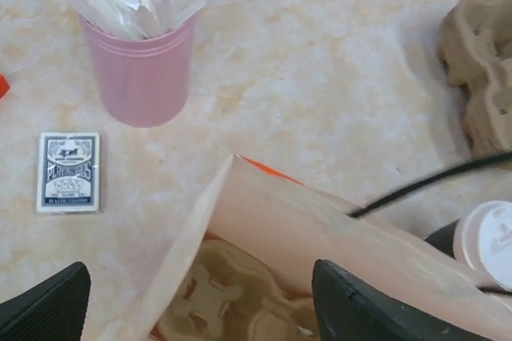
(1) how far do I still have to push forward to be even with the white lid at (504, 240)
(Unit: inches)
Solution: About 6 inches.
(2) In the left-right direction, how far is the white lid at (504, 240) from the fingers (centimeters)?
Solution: 27 centimeters to the right.
